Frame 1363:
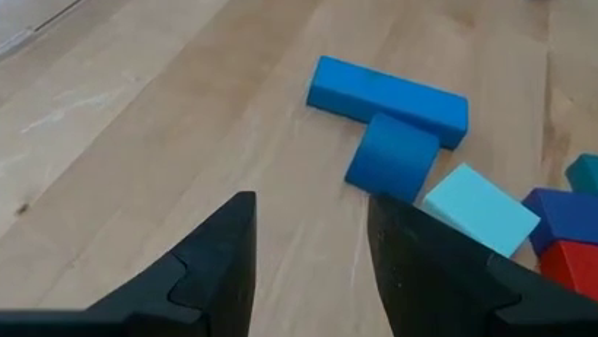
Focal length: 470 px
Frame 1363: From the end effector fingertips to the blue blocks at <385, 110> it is 12.3 centimeters.
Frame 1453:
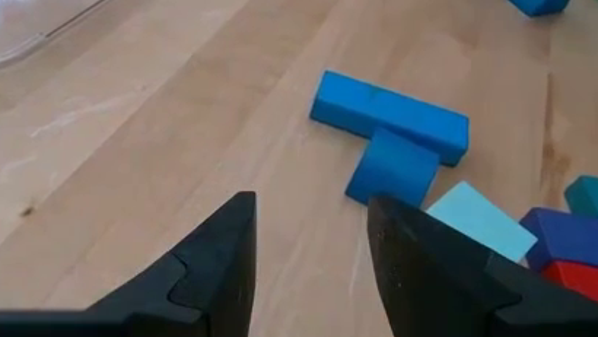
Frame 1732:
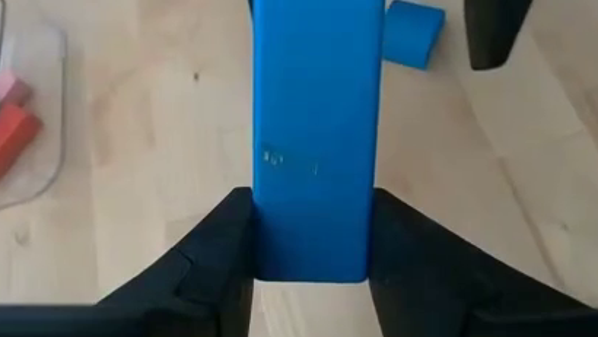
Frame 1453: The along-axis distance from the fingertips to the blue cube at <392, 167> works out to 8.6 centimeters.
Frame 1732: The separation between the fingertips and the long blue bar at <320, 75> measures 3.7 centimeters.
